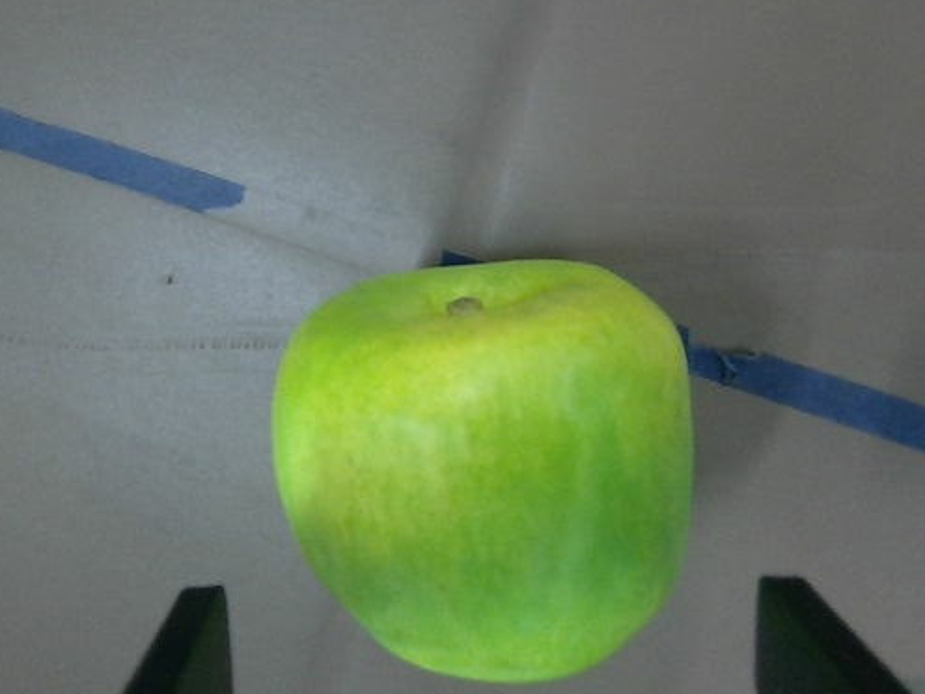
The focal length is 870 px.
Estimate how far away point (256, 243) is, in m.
0.214
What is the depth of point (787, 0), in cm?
18.1
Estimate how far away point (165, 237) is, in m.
0.219
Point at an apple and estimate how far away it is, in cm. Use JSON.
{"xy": [483, 467], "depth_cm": 13.8}
